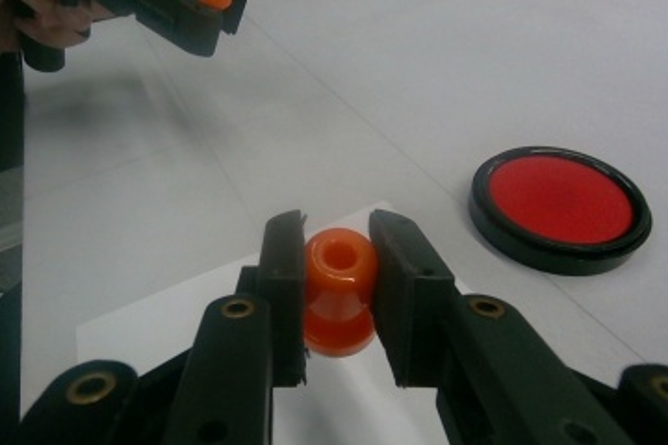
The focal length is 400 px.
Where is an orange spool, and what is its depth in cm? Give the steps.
Pixel: (342, 264)
Edges: (339, 355), (343, 229)
Size in the image = √((343 − 339)² + (355 − 229)²) = 126 px
Actual size ≈ 3.0 cm
Depth = focal length × actual size ÷ size in the image = 400 × 3.0 ÷ 126 = 9.5 cm
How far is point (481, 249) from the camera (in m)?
0.175
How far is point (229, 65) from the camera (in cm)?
31.3
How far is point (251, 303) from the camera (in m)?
0.069
